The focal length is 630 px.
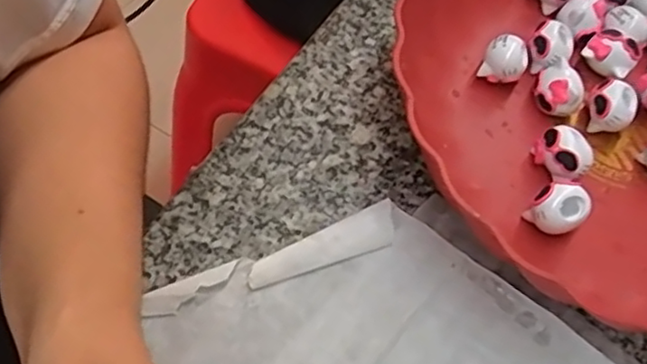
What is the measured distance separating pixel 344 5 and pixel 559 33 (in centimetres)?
11.3

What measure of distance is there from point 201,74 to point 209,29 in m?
0.055

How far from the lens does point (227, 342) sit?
249mm

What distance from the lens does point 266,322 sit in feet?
0.835

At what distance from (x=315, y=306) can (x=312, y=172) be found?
0.212 ft

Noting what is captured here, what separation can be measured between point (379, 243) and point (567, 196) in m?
0.085

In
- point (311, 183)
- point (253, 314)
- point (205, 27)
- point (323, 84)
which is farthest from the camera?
point (205, 27)

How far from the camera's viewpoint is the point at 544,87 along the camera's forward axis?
0.311 metres

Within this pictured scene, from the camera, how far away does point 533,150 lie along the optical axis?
0.305 meters

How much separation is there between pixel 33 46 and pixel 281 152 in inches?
4.60

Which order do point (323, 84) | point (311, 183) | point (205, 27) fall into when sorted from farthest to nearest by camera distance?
point (205, 27) → point (323, 84) → point (311, 183)

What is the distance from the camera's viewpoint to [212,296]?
25.7cm

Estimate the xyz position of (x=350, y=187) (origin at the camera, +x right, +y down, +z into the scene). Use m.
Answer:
(0.012, 0.003, 0.291)

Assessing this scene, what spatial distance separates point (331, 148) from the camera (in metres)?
0.300

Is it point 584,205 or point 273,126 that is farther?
point 273,126

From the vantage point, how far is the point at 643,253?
0.953 ft

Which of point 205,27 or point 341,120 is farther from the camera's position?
point 205,27

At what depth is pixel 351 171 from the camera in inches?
11.62

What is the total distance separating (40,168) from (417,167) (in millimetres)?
164

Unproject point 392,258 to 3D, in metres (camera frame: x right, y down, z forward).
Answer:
(0.030, 0.033, 0.274)

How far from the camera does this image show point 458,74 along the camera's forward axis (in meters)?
0.327

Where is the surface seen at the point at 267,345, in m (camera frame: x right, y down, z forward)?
(-0.022, 0.065, 0.249)

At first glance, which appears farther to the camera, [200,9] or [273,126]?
[200,9]
